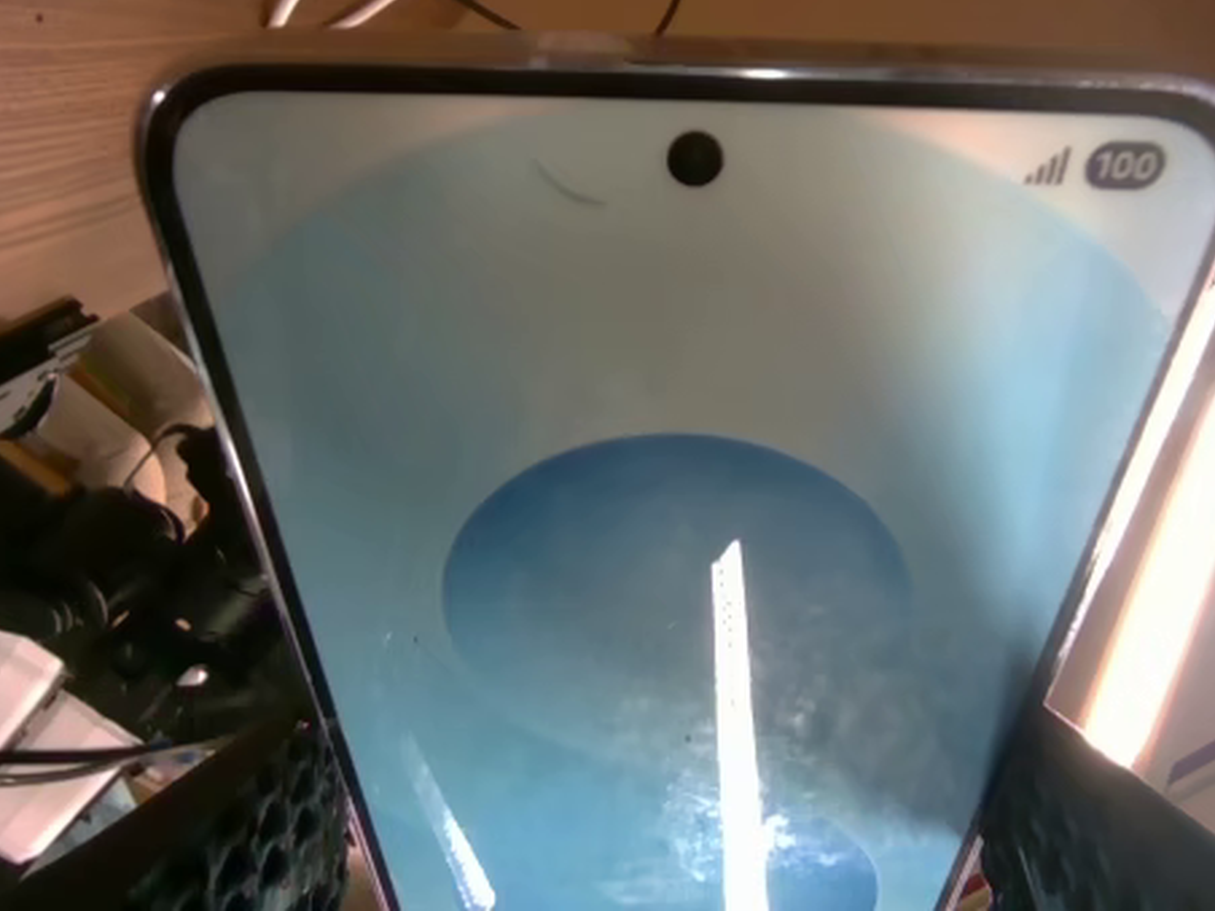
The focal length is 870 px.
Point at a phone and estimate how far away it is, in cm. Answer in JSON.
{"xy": [700, 337], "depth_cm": 6.2}
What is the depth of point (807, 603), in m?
0.075
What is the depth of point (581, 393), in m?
0.065
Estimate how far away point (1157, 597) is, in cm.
207.6
